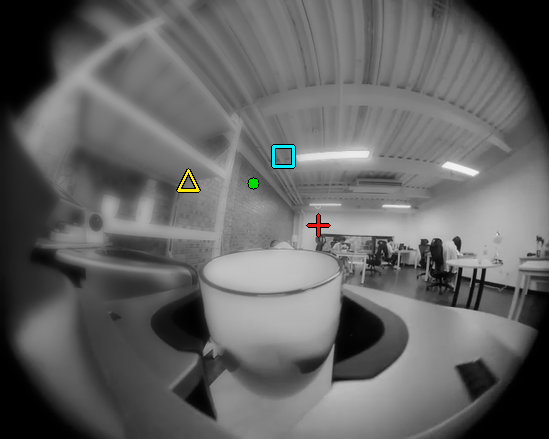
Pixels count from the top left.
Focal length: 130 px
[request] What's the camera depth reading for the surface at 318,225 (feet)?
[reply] 15.9 ft.
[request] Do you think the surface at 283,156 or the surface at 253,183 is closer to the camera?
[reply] That would be the surface at 253,183.
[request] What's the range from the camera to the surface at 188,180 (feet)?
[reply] I'd estimate 3.0 ft.
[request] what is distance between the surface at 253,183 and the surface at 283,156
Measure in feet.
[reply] 3.7 ft
